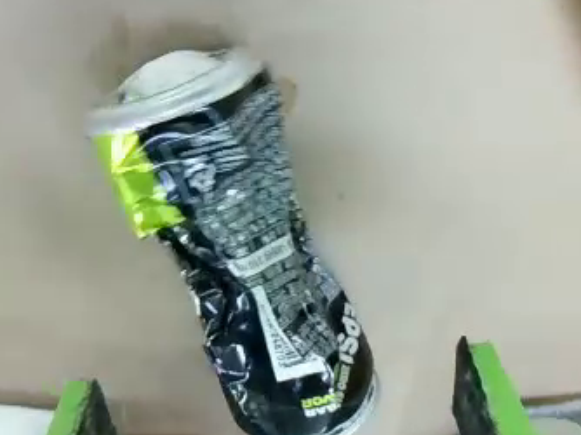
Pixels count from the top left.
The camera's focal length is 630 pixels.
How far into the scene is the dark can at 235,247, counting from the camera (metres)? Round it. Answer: 0.18 m.
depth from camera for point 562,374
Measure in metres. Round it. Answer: Roughly 0.29 m.
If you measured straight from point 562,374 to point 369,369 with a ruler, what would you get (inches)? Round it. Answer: 5 in
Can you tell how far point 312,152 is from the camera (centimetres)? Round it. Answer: Roughly 22 cm from the viewpoint.
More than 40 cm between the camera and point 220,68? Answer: no
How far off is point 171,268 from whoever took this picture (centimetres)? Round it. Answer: About 23 cm from the camera.
